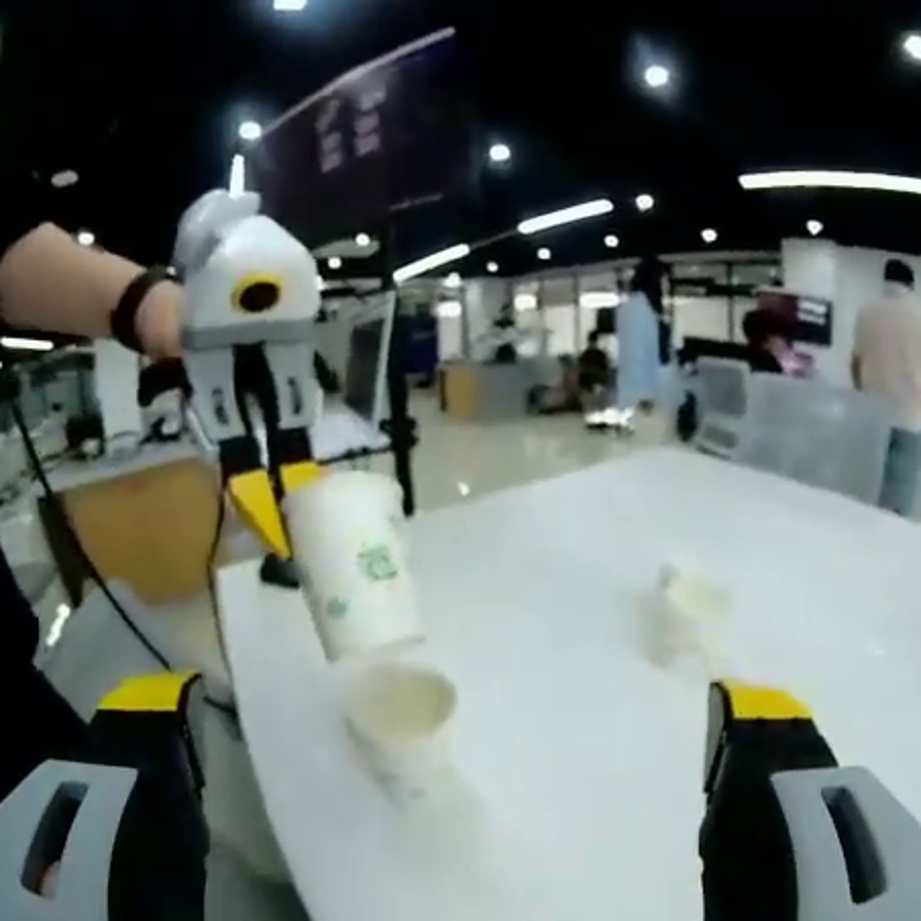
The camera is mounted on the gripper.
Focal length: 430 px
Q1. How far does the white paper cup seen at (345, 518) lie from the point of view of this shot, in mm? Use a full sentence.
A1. Measured from the camera, the white paper cup seen at (345, 518) is 201 millimetres away.

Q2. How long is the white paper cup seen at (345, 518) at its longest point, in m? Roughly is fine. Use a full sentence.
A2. The object referred to as the white paper cup seen at (345, 518) is roughly 0.09 metres long.

